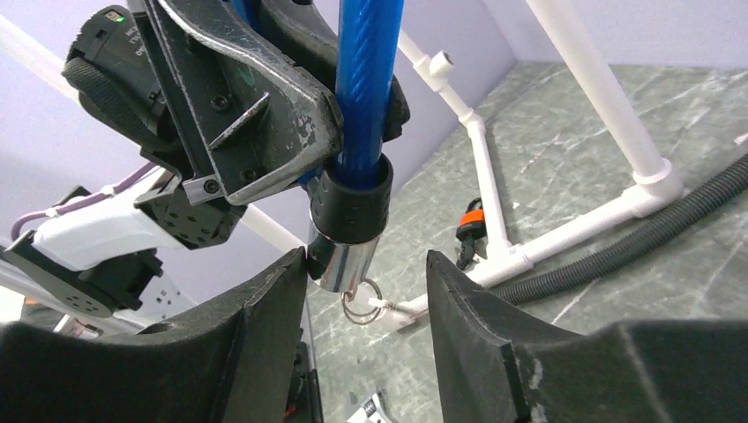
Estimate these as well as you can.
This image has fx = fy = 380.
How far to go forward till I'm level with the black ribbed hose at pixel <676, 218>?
about 146 mm
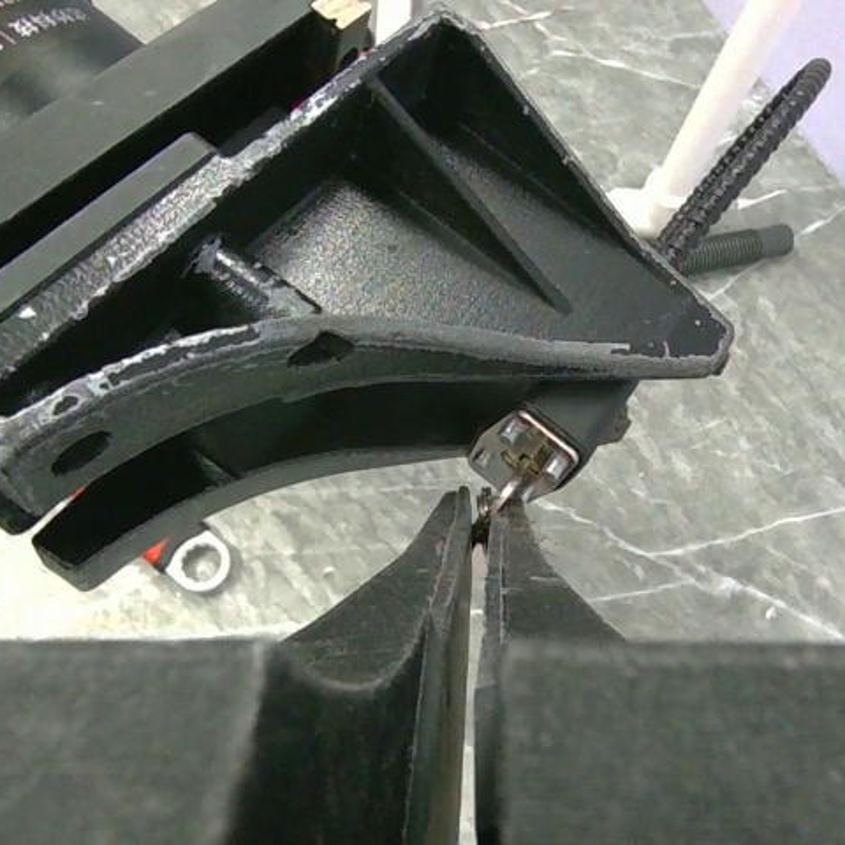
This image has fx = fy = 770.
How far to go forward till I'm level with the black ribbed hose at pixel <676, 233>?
about 52 mm
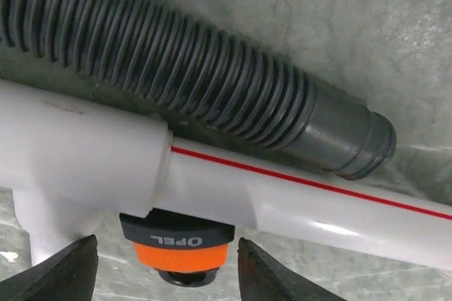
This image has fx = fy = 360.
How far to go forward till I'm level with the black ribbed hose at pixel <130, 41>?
about 8 mm
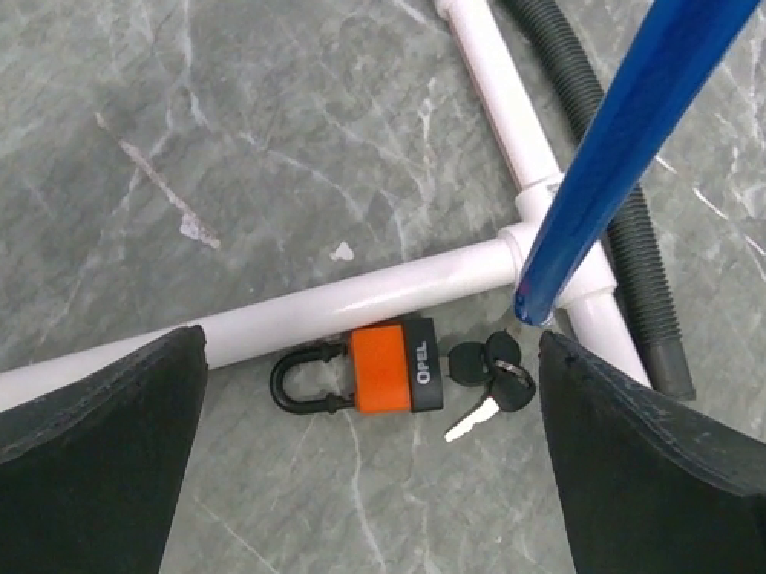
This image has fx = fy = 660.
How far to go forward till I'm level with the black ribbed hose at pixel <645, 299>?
about 127 mm
